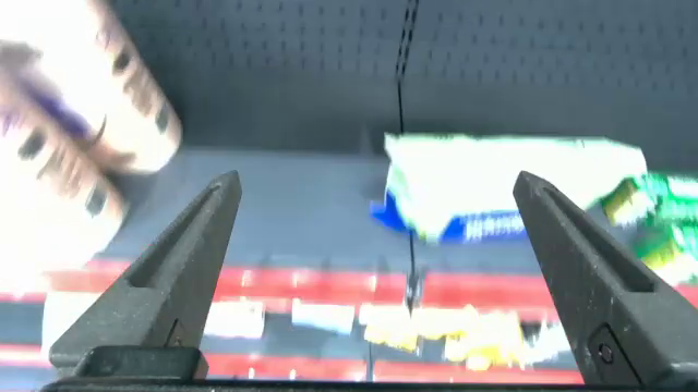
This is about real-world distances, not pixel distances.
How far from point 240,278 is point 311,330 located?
1.371 feet

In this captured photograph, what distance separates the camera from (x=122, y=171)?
0.38 m

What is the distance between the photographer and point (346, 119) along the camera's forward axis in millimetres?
454

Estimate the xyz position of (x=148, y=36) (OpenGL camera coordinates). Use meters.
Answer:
(-0.252, 0.204, -0.460)

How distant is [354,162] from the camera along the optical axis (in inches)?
16.09

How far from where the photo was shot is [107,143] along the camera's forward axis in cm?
34.3

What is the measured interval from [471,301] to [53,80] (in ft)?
1.30

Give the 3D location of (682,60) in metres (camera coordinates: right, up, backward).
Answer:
(0.448, 0.181, -0.480)

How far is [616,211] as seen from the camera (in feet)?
1.17

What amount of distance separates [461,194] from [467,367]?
1.717ft

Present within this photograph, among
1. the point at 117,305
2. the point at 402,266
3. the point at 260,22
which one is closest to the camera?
the point at 117,305

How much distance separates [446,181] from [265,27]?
329 mm

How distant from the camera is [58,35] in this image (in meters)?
0.25

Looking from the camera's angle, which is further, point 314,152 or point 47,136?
point 314,152

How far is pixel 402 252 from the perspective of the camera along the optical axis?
0.34 metres

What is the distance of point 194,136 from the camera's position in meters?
0.42

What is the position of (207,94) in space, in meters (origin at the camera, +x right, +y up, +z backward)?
(-0.179, 0.132, -0.468)

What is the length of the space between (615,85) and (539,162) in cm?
34.4

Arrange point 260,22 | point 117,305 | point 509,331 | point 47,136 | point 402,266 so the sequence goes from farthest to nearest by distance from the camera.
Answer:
1. point 509,331
2. point 260,22
3. point 402,266
4. point 47,136
5. point 117,305

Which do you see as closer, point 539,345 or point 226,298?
point 226,298

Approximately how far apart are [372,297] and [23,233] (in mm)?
286

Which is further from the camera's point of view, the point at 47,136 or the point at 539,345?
the point at 539,345

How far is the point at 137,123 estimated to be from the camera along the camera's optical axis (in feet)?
1.12
